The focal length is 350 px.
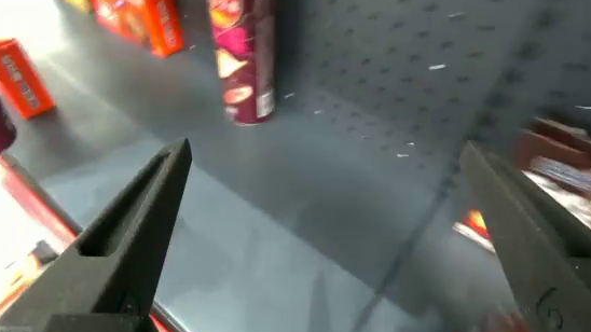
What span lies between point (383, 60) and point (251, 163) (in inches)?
7.53

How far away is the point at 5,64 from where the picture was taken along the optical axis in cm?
42.0

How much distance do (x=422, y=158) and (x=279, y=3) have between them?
0.251 metres

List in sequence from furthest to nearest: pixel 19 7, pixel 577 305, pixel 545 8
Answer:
pixel 19 7, pixel 545 8, pixel 577 305

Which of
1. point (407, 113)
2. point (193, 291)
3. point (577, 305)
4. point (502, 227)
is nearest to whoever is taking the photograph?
point (577, 305)

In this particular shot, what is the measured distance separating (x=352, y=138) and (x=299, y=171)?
9.1cm

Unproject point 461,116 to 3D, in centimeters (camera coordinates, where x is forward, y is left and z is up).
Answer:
(36.2, -17.2, 5.1)

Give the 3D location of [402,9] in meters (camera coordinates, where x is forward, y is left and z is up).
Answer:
(0.330, -0.102, 0.150)

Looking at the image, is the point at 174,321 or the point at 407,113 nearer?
the point at 174,321

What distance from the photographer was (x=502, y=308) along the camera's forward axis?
328 mm

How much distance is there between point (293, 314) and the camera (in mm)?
320

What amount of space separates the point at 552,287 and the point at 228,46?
1.236 ft

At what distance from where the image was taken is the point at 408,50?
35.3 centimetres

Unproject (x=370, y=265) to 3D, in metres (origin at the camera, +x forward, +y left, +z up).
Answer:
(0.351, -0.075, -0.099)

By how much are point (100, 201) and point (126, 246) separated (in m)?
0.358

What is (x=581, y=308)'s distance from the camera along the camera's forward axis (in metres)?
0.068

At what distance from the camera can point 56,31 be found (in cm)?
60.2

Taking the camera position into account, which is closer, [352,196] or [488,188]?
[488,188]

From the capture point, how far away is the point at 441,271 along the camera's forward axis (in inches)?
13.76

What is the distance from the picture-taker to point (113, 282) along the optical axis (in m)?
0.071

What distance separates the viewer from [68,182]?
0.402 m

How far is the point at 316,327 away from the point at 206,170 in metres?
0.213

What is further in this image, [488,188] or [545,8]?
[545,8]
